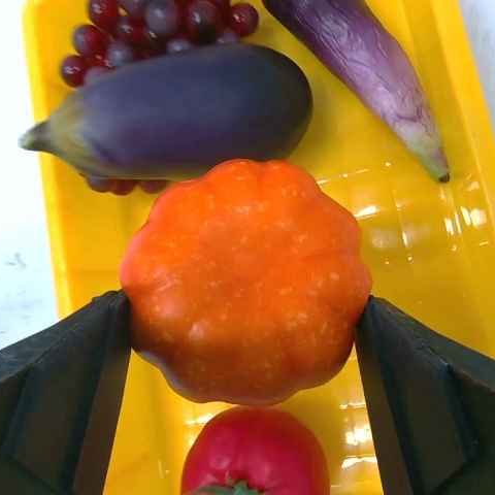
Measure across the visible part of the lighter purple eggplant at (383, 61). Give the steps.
Real size ≈ 3.3 cm
Endpoints: (354, 91), (400, 46)
Size in pixels = √((400 − 354)² + (91 − 46)²) = 64 px
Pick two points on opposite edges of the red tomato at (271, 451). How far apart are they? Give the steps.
Real size ≈ 6.9 cm
Endpoints: (190, 450), (322, 452)
Size in pixels = √((322 − 190)² + (452 − 450)²) = 132 px
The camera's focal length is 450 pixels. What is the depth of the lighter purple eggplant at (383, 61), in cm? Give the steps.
Distance from the camera = focal length × real size ÷ size in pixels = 450 × 3.3 ÷ 64 = 23.2 cm
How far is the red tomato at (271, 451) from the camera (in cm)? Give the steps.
Distance from the camera = focal length × real size ÷ size in pixels = 450 × 6.9 ÷ 132 = 23.5 cm
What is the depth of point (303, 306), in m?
0.125
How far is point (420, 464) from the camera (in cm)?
9.2
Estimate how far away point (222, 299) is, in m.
0.125
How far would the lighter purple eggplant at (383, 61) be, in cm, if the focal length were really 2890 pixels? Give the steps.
Distance from the camera = focal length × real size ÷ size in pixels = 2890 × 3.3 ÷ 64 = 149.0 cm
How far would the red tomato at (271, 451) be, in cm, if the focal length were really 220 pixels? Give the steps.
Distance from the camera = focal length × real size ÷ size in pixels = 220 × 6.9 ÷ 132 = 11.5 cm
